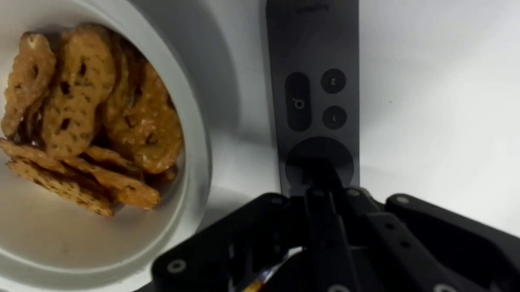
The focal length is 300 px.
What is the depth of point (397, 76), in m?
0.16
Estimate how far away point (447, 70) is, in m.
0.16
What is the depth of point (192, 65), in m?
0.17
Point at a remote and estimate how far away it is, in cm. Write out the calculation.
Position in the image: (315, 48)
Edges: (272, 98), (358, 97)
Size in the image = √((358 - 272)² + (98 - 97)²) = 86 px
Real size ≈ 4.6 cm
Distance = focal length × real size / size in the image = 300 × 4.6 / 86 = 16.0 cm
